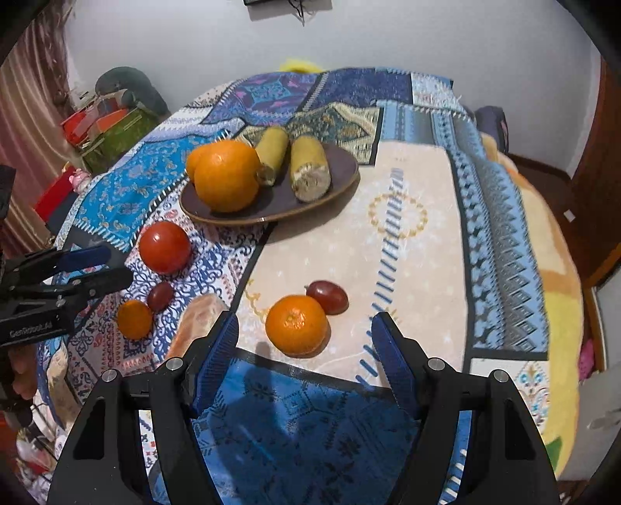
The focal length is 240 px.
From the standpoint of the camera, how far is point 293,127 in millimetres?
354

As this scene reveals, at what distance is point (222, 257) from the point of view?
0.20 m

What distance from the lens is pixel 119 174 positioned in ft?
1.00

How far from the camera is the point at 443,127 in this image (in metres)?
0.30

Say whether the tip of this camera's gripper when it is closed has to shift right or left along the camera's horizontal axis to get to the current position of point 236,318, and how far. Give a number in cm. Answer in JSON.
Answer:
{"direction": "left", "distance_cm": 3.4}

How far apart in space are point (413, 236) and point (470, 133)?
0.910 feet

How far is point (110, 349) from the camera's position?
154 mm

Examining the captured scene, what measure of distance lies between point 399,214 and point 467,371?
0.14m

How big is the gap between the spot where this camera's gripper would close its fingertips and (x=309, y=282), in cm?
4.7

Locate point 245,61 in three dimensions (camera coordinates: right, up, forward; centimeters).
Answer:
(-30.8, 105.2, 94.5)

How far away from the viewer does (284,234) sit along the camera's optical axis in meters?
0.20

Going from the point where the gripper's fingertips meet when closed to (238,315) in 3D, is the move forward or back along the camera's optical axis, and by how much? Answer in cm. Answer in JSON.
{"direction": "forward", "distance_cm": 3.5}

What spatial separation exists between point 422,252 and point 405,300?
4.5 cm

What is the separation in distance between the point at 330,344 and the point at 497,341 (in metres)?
0.12

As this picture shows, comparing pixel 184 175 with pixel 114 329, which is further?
pixel 184 175

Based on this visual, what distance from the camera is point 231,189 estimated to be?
18.0cm

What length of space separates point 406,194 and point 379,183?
0.100 feet

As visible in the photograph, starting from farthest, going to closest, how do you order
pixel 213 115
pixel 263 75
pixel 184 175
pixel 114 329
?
pixel 263 75, pixel 213 115, pixel 184 175, pixel 114 329

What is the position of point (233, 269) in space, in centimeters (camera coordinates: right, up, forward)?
(-5.7, -1.0, 18.9)

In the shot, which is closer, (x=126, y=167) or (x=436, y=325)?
(x=436, y=325)

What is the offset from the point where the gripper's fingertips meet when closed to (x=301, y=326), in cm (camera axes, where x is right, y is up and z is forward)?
(-0.2, -0.1, 0.0)

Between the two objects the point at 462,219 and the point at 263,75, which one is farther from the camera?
the point at 263,75

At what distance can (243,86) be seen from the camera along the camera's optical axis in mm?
436

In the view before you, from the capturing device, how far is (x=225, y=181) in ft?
0.58

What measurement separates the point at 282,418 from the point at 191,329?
8.3 cm

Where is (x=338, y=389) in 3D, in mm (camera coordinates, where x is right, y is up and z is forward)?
(21, -79, 127)

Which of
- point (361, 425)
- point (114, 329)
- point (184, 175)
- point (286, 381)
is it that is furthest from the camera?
point (184, 175)
